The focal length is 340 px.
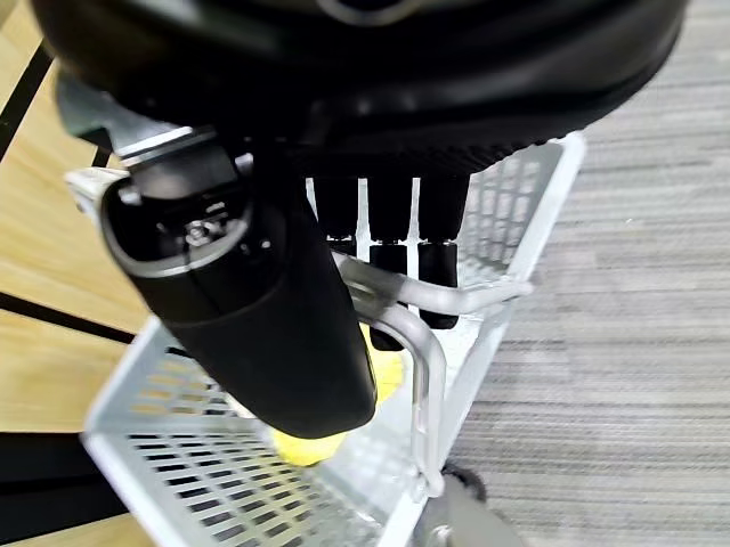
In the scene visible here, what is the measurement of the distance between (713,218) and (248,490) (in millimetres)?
830

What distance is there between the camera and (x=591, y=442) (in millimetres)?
516

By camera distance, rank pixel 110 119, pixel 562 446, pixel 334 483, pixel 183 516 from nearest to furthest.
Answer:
pixel 110 119
pixel 183 516
pixel 334 483
pixel 562 446

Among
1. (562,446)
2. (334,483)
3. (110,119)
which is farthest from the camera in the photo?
(562,446)

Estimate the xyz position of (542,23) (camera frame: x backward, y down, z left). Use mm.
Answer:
(-42, -32, -22)

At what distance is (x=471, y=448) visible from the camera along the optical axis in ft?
1.79

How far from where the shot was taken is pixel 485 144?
59 mm

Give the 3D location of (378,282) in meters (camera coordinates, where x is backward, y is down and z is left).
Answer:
(-0.098, -0.001, -0.004)

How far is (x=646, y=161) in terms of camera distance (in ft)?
2.17

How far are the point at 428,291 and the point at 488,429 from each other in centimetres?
53.4

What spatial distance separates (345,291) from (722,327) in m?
0.73

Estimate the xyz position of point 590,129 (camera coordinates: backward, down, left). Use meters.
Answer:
(-0.718, -0.327, -0.474)

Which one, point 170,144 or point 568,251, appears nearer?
point 170,144

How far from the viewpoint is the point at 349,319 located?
0.08m

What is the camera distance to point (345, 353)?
0.08 metres

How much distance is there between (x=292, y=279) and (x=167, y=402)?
340mm

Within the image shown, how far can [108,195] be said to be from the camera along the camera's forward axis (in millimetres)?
60

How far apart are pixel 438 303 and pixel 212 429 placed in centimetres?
36.5

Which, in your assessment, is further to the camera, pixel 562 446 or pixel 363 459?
pixel 562 446

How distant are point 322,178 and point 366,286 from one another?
0.108 ft

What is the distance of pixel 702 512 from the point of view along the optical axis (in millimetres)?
458

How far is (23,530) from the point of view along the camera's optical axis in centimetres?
30.5

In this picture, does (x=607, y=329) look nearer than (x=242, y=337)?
No
